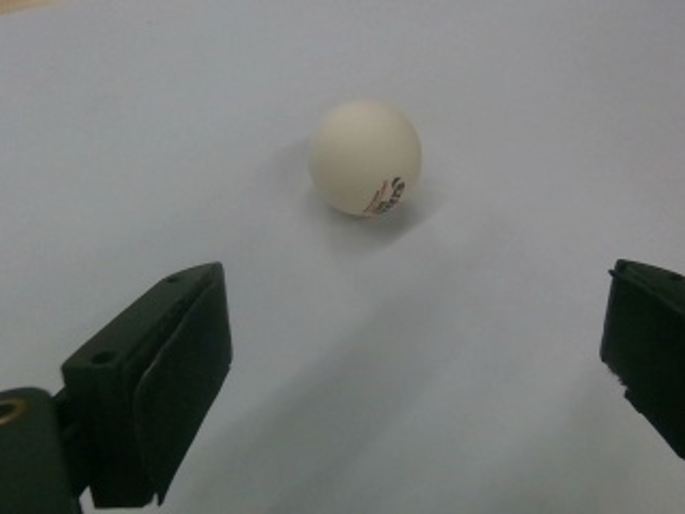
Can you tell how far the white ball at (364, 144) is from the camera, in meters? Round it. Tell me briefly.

Measured from the camera, the white ball at (364, 144) is 0.15 m away.

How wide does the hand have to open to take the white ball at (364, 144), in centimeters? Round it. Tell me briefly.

Width-wise, the white ball at (364, 144) comes in at 4 cm.

